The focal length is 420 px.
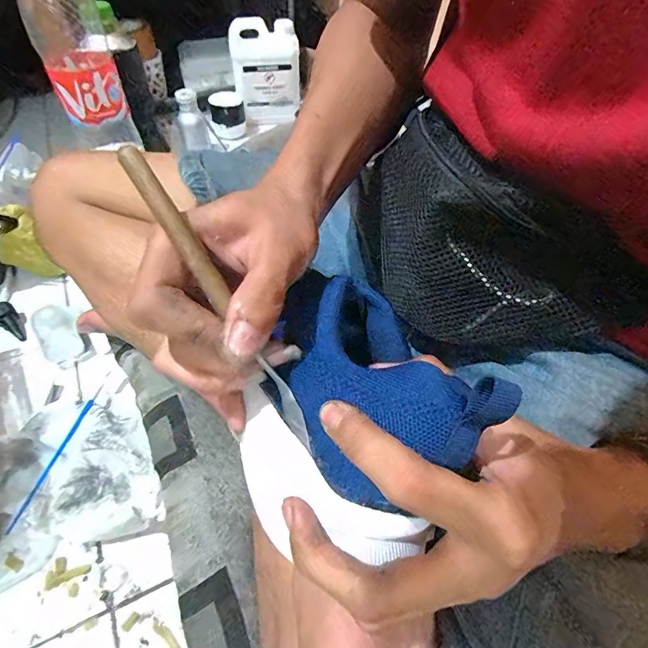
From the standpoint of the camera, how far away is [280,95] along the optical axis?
2.766ft

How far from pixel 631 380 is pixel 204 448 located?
1.062 feet

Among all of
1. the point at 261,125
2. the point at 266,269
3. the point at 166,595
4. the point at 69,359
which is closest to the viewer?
the point at 266,269

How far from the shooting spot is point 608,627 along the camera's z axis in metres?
0.197

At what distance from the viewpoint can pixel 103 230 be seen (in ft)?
1.308

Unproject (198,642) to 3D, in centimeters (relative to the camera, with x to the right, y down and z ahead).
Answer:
(-8.3, 21.2, 28.3)

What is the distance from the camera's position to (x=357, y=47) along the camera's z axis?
0.319m

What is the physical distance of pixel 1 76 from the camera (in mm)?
902

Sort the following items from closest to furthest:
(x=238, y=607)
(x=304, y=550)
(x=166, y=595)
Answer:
(x=304, y=550), (x=238, y=607), (x=166, y=595)

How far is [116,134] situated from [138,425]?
440 mm

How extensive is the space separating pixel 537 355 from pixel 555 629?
0.160 meters

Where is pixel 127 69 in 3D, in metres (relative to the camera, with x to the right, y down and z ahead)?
(-0.361, -0.469, 0.782)

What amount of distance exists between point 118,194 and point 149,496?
0.291 meters

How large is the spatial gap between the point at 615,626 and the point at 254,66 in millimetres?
907

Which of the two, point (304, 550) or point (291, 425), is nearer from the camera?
point (304, 550)

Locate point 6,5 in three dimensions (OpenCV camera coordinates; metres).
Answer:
(-0.594, -0.596, 0.794)

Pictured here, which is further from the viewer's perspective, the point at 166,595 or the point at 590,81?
the point at 166,595

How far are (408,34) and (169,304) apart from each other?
0.324m

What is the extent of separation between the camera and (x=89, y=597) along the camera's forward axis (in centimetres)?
33.0

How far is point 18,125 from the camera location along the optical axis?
0.893 metres

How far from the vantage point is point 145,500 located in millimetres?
373

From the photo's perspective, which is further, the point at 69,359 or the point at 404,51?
the point at 69,359

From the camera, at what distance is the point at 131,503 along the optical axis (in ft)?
1.220
